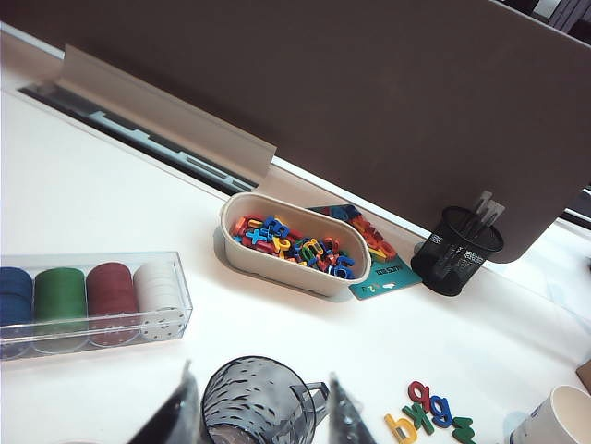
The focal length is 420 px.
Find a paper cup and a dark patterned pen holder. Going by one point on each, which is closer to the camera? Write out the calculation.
Paper cup: pixel (560, 420), depth ≈ 41.2 cm
Dark patterned pen holder: pixel (460, 244), depth ≈ 56.4 cm
Comparison: 41.2 < 56.4
Answer: paper cup
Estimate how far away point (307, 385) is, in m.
0.31
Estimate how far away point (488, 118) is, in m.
0.57
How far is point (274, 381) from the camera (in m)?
0.31
